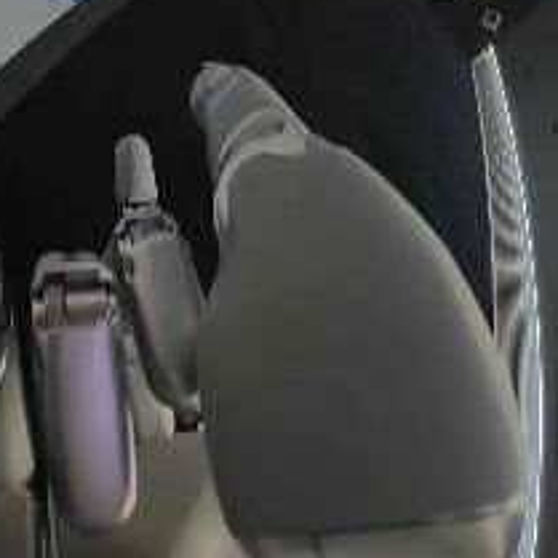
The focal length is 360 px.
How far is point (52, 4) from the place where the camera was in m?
0.233

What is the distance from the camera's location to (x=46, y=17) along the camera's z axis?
0.236 m

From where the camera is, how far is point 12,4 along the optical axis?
7.16 inches

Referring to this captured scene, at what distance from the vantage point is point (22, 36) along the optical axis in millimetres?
220
